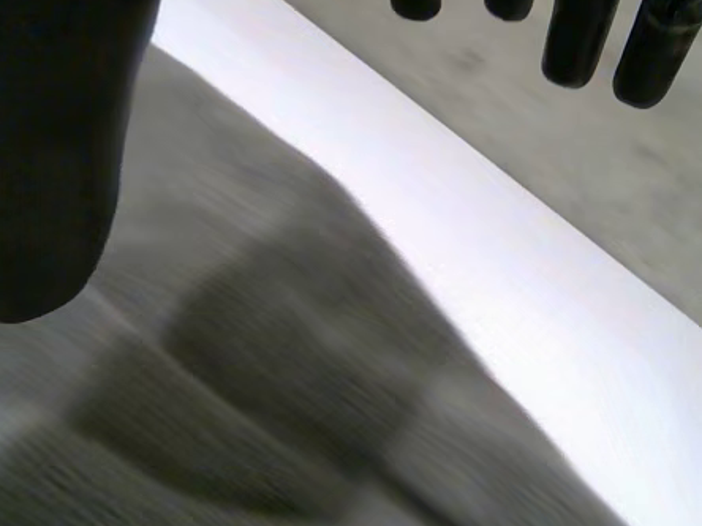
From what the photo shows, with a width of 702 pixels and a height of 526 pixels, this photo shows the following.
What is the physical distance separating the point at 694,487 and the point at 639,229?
12.24 inches

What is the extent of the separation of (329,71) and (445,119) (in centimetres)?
14.9

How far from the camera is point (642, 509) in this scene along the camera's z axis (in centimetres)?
35.8

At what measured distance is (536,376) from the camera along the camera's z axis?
39.6cm

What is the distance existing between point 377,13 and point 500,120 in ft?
0.585

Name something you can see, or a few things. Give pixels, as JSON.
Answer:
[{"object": "towel", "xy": [286, 460]}]

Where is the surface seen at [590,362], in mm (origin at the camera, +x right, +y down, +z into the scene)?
(176, 73, 451)

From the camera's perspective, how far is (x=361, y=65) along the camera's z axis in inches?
26.77

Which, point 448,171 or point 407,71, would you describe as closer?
point 448,171

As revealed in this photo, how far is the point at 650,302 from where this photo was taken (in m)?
0.623

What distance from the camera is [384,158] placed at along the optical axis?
520mm

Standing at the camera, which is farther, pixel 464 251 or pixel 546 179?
pixel 546 179

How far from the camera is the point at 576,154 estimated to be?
64.0 centimetres

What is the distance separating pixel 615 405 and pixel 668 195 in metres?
0.293

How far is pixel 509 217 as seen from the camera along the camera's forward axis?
579 millimetres

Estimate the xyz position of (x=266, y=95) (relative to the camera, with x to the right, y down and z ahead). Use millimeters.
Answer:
(-66, -132, 488)

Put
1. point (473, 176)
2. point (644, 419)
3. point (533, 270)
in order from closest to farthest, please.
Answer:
point (644, 419) < point (533, 270) < point (473, 176)

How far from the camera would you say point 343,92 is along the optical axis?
587 mm
